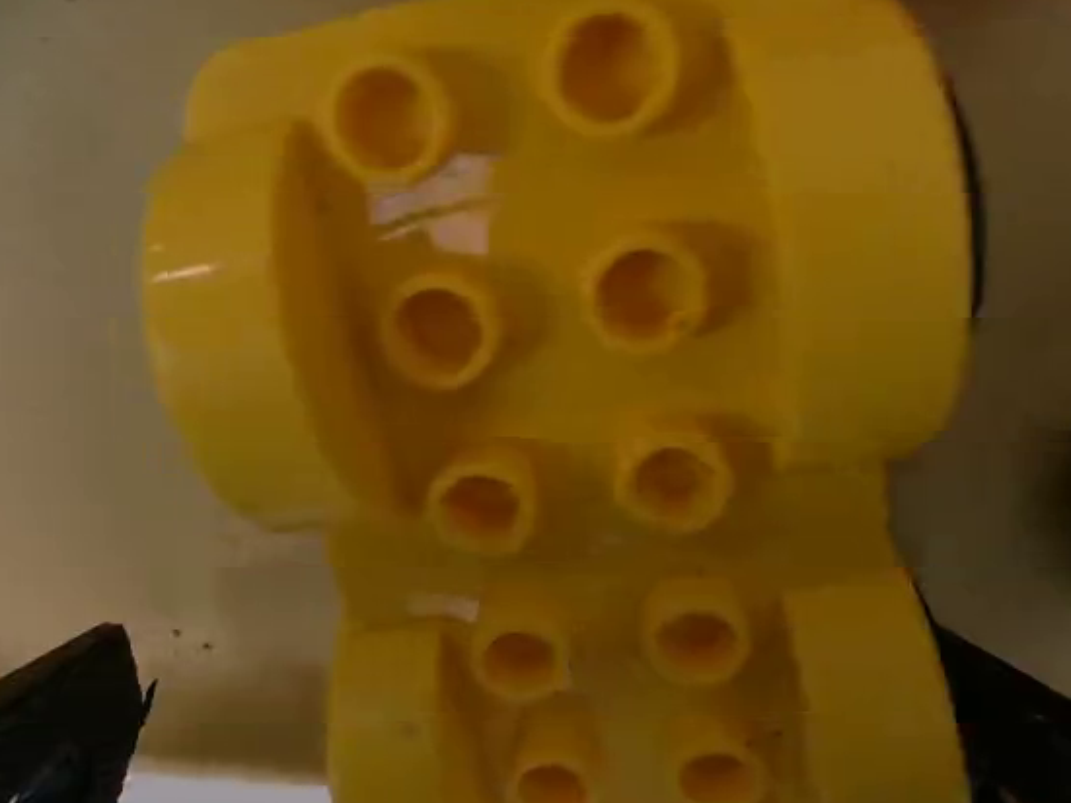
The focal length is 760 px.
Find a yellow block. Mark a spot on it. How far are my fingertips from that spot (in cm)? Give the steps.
Where the fingertips would meet: pixel (509, 663), depth ≈ 9.5 cm
Yellow block: pixel (538, 402), depth ≈ 6.1 cm
Forward = object depth - fingertip depth = 6.1 - 9.5 = -3.4 cm
Right of the fingertips ≈ 0.2 cm
Down from the fingertips ≈ -3.3 cm
Distance = √(forward² + right² + down²) = √((-3.4)² + 0.2² + (-3.3)²) = 4.7 cm
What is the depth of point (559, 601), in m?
0.067
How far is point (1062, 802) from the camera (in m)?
0.065
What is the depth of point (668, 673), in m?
0.065
